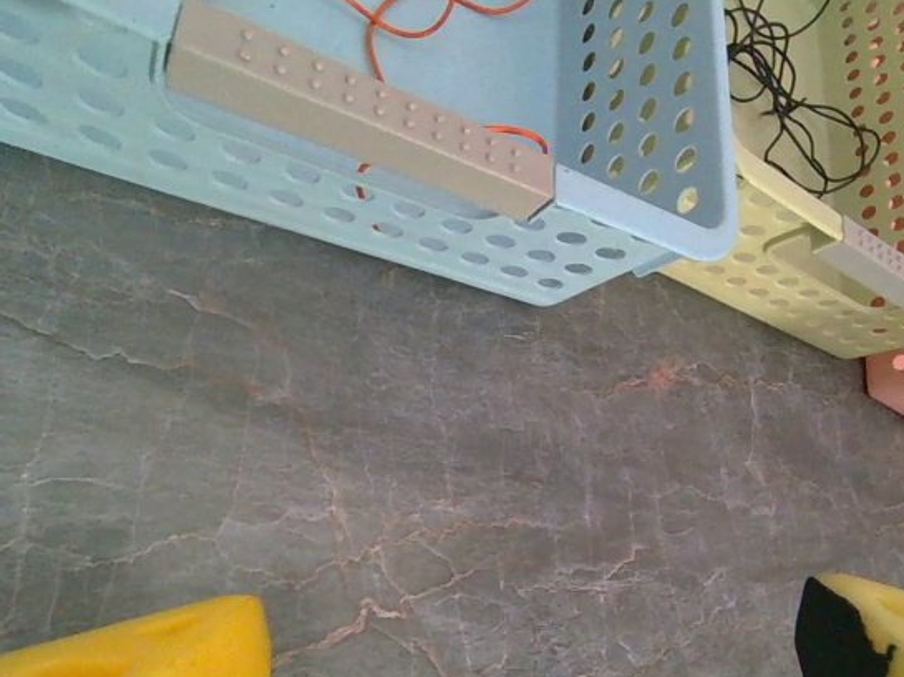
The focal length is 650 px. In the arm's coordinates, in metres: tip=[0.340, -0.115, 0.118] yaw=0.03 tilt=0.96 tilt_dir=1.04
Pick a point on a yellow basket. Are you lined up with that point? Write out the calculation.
Yellow basket: pixel (886, 264)
Where the gripper would land, going straight down: (299, 600)
Offset right in the picture ≈ 0.175 m
Offset up in the picture ≈ 0.114 m
Picture right, in the arm's axes = (cos(yaw), sin(yaw)) = (cos(0.03), sin(0.03)) = (1.000, 0.030)
Picture up, in the arm's axes = (-sin(yaw), cos(yaw)) = (-0.030, 1.000)
Move = offset right · picture right + offset up · picture up = 0.175 · (1.000, 0.030) + 0.114 · (-0.030, 1.000) = (0.172, 0.119) m
New position = tip + move = (0.340, -0.115) + (0.172, 0.119) = (0.512, 0.004) m
Length of the move = √(0.172² + 0.119²) = 0.209 m
Lined up (within 0.02 m)? 0.209 ≥ 0.02, so no
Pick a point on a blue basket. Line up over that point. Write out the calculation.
Blue basket: pixel (636, 126)
Where the gripper would land, going straight down: (299, 600)
Offset right in the picture ≈ 0.085 m
Offset up in the picture ≈ 0.156 m
Picture right, in the arm's axes = (cos(yaw), sin(yaw)) = (cos(0.03), sin(0.03)) = (1.000, 0.030)
Picture up, in the arm's axes = (-sin(yaw), cos(yaw)) = (-0.030, 1.000)
Move = offset right · picture right + offset up · picture up = 0.085 · (1.000, 0.030) + 0.156 · (-0.030, 1.000) = (0.080, 0.159) m
New position = tip + move = (0.340, -0.115) + (0.080, 0.159) = (0.420, 0.044) m
Length of the move = √(0.080² + 0.159²) = 0.178 m
Lined up already (within 0.02 m)? 0.178 ≥ 0.02, so no
